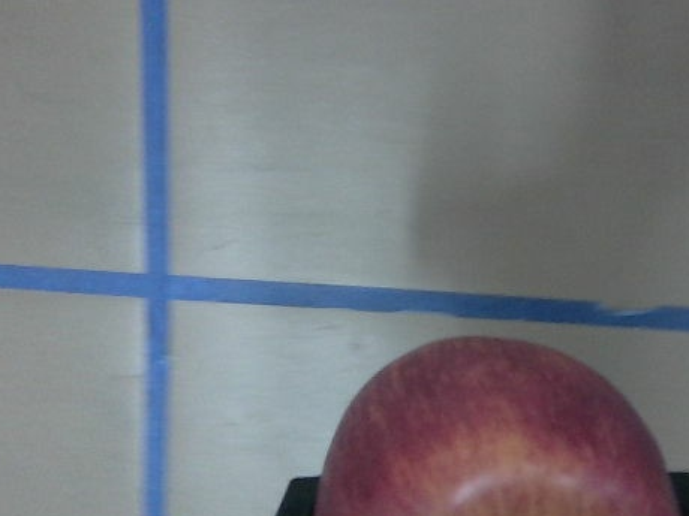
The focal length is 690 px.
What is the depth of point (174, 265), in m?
0.273
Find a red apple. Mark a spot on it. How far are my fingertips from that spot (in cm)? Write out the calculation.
Where the fingertips would meet: pixel (489, 501), depth ≈ 16.0 cm
Red apple: pixel (496, 480), depth ≈ 11.5 cm
Forward = object depth - fingertip depth = 11.5 - 16.0 = -4.5 cm
Right of the fingertips ≈ -0.2 cm
Down from the fingertips ≈ -1.9 cm
Total distance = sqrt(forward^2 + right^2 + down^2) = sqrt((-4.5)^2 + (-0.2)^2 + (-1.9)^2) = 4.9 cm
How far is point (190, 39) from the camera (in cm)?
25.1
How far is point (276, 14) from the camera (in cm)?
24.8
